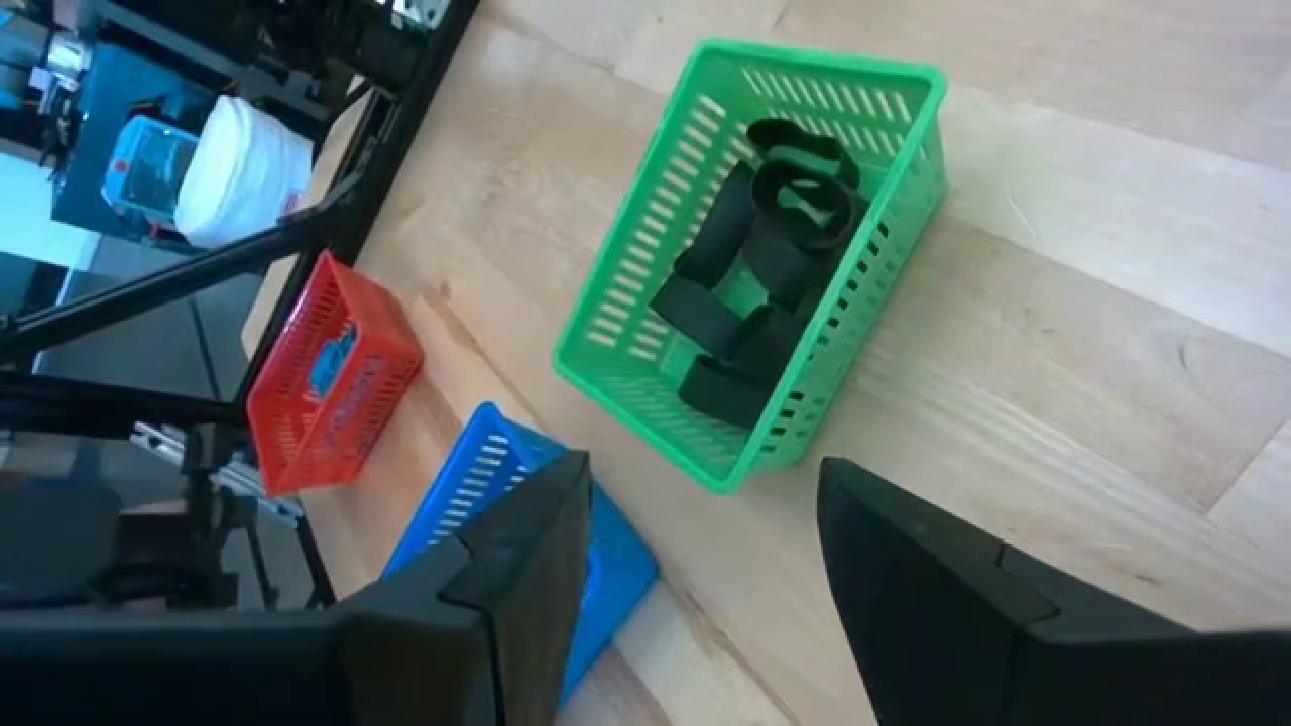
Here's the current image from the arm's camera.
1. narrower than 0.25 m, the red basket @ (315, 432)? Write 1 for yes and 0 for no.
1
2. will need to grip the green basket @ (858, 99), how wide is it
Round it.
roughly 0.11 m
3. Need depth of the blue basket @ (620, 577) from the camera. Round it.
roughly 0.27 m
